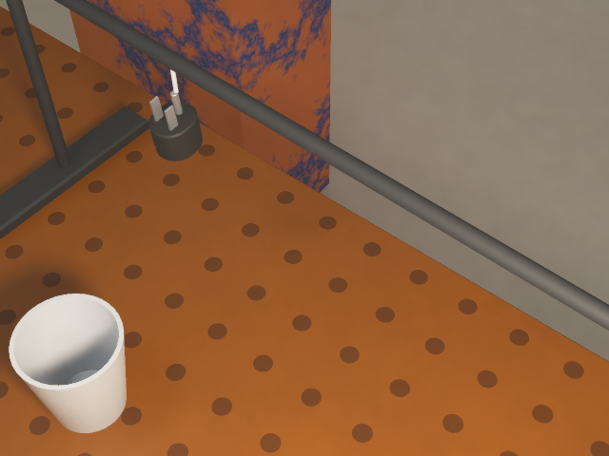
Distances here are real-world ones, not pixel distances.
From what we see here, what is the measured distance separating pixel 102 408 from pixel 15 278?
6.23 inches

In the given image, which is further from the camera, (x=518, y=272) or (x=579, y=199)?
(x=579, y=199)

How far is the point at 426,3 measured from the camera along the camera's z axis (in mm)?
2411

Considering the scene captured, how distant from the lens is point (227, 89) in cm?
51.5

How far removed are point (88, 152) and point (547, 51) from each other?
1747mm

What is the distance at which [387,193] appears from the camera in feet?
1.534

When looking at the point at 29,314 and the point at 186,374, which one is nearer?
the point at 29,314

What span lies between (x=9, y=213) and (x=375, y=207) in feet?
4.263

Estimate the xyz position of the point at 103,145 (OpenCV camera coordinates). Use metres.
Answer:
(-0.168, -0.069, 0.768)

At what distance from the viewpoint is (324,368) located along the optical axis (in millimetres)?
643

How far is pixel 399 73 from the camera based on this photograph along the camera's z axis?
2236 millimetres

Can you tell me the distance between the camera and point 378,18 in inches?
93.45

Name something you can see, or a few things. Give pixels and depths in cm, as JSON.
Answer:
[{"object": "cup", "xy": [71, 355], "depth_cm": 62.5}]

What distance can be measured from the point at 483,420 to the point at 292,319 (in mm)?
152

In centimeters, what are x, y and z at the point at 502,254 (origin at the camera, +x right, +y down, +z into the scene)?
(9.4, 1.2, 43.9)

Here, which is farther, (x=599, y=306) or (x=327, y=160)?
(x=327, y=160)

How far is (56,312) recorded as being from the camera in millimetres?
596

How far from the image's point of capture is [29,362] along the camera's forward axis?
0.589 metres
